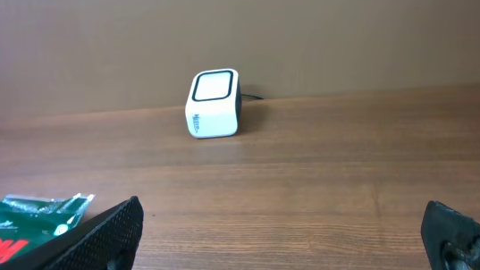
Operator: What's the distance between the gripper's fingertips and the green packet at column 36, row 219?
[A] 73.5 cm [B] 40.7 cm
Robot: [B]
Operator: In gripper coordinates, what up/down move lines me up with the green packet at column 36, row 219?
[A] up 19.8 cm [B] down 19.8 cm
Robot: [B]
